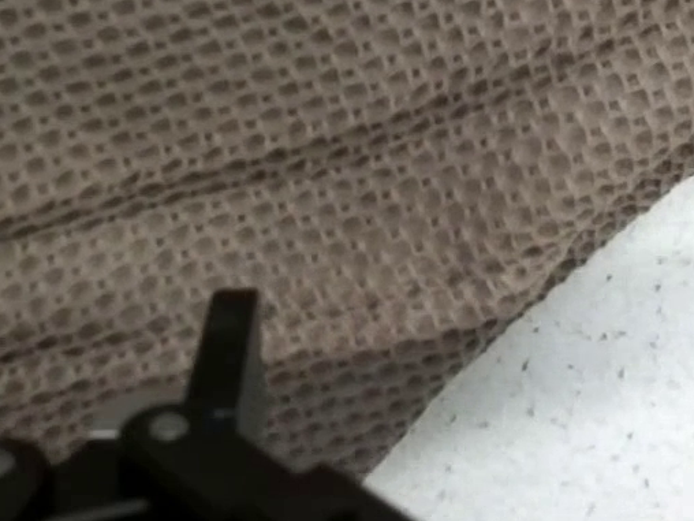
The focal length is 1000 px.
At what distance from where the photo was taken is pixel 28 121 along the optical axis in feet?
0.611

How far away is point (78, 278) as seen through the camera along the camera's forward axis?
0.628ft

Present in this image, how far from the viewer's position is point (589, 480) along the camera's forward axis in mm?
266

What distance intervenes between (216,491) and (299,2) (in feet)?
0.365

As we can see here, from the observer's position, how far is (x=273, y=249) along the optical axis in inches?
7.93

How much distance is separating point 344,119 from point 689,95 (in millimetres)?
66

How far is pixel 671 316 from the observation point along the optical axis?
9.82 inches

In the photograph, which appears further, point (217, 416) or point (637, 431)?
point (637, 431)

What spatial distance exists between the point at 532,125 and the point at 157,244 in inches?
3.03

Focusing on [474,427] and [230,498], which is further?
[474,427]

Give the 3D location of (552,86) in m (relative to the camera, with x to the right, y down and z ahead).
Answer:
(0.039, -0.033, 0.190)

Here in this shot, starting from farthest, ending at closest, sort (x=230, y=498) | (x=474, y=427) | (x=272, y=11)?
(x=474, y=427)
(x=272, y=11)
(x=230, y=498)

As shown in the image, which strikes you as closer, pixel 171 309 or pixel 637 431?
pixel 171 309

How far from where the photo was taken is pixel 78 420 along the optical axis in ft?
0.637

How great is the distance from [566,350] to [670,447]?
46mm

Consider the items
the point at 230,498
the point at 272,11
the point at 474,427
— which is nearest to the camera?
the point at 230,498

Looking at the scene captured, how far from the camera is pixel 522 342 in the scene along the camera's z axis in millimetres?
244

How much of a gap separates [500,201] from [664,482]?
0.118 m

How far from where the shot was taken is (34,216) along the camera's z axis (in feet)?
0.618

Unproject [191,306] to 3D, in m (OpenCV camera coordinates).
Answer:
(-0.030, 0.009, 0.197)

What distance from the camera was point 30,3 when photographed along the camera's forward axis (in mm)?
178

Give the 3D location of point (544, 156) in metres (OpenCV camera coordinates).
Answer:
(0.038, -0.020, 0.191)

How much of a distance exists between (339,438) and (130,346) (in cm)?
4.6
